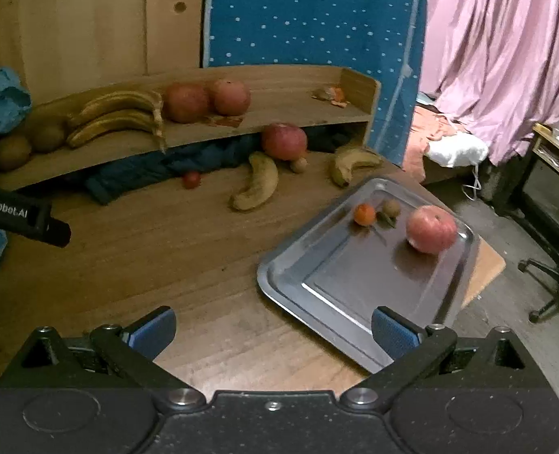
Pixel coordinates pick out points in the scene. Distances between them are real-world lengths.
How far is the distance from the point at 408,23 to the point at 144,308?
2.296 feet

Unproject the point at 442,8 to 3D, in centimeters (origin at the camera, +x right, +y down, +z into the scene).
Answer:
(137.0, -184.7, 176.8)

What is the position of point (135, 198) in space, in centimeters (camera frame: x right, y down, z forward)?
(-20.2, -4.1, 39.1)

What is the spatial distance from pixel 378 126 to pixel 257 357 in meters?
0.614

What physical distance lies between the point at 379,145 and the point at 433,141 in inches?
37.94

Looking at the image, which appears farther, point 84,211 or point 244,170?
point 244,170

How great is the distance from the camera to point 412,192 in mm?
450

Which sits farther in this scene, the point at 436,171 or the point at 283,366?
the point at 436,171

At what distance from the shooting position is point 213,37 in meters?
0.426

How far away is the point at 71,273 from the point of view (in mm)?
283

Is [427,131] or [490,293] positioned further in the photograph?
[427,131]

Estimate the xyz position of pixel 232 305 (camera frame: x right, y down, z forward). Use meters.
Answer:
(-0.046, 0.077, 0.286)

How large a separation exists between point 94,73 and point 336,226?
0.435 meters

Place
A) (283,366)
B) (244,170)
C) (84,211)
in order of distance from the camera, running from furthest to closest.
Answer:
(244,170) > (84,211) > (283,366)

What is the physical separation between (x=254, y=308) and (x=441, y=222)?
0.807 feet

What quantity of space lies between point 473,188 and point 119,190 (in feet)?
6.959

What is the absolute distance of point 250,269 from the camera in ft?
1.063

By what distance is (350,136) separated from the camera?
0.565 m

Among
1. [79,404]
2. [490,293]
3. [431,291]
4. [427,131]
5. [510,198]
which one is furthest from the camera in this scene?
[510,198]

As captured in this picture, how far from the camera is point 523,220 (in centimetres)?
176.2

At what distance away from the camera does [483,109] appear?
1.781 m

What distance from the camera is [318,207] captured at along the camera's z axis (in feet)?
1.369

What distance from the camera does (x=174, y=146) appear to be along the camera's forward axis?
399 mm
